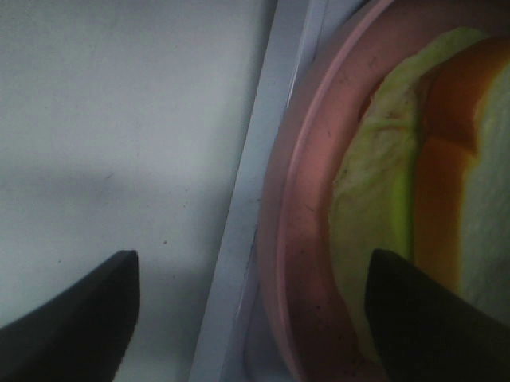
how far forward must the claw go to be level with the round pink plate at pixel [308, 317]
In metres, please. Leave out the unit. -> 0.028
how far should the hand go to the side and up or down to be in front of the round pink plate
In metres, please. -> right: 0.022, down: 0.039
